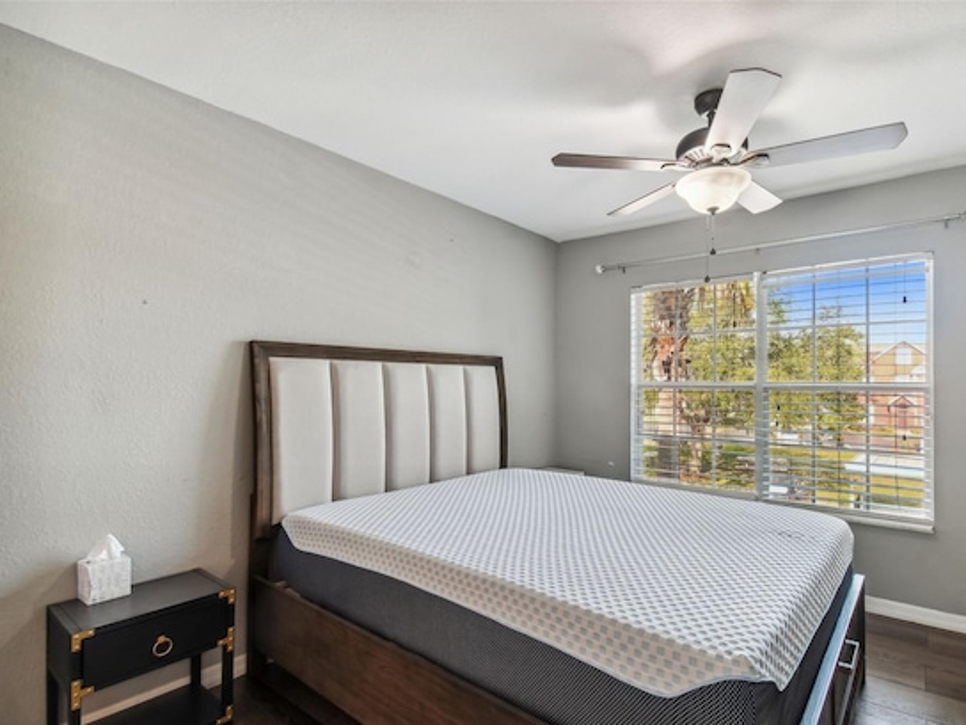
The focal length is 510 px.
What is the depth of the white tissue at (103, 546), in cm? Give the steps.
Edges: (82, 560), (111, 533)
Real size ≈ 14.6 cm
Size in the image = √((111 − 82)² + (560 − 533)²) = 40 px
Distance = focal length × real size ÷ size in the image = 510 × 14.6 ÷ 40 = 186.2 cm
